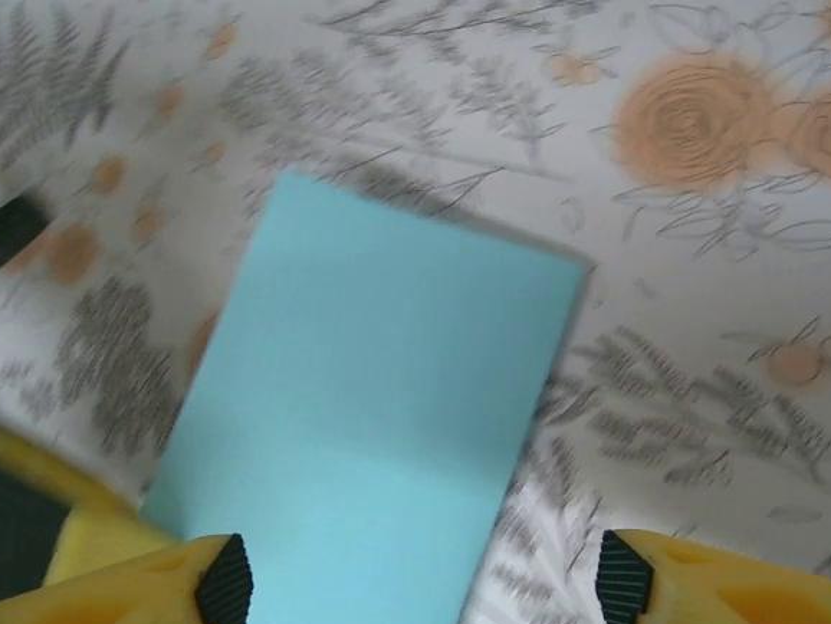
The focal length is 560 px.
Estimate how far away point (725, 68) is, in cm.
16.9
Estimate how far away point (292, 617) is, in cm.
16.7
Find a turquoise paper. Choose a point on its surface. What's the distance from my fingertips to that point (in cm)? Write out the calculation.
Where the fingertips would meet: at (425, 558), depth ~ 9.3 cm
Turquoise paper: at (351, 430), depth ~ 17.4 cm
Forward = object depth - fingertip depth = 17.4 - 9.3 = 8.1 cm
Right of the fingertips ~ -2.2 cm
Down from the fingertips ~ -0.9 cm
Total distance = sqrt(forward**2 + right**2 + down**2) = sqrt(8.1**2 + (-2.2)**2 + (-0.9)**2) = 8.4 cm
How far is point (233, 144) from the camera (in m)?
0.231
